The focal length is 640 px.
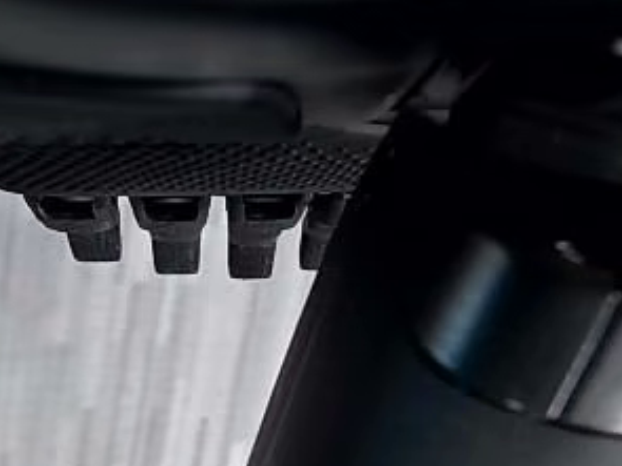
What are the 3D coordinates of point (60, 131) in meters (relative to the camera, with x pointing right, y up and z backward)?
(-0.026, 0.010, -0.065)

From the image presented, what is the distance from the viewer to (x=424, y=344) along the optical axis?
0.175 feet

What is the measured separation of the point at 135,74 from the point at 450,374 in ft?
0.122

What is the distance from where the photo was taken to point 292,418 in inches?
2.40

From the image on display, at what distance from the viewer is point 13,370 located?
727 millimetres

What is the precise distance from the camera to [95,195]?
4.23 inches

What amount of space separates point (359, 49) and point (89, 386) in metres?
0.879

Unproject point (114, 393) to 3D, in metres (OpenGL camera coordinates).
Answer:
(-0.288, -0.236, -0.888)

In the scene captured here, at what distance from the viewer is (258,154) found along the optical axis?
0.087 m

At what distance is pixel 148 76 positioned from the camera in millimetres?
57

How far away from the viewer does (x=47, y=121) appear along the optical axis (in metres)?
0.062

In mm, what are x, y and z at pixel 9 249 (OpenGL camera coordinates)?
(-341, -18, -685)

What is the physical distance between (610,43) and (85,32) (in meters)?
0.041

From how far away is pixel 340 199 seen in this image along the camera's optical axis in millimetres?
126

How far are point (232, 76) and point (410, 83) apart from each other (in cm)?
1.5

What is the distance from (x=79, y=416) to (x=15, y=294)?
0.762 ft

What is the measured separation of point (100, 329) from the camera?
83.0 cm

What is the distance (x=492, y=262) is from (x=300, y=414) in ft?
0.074
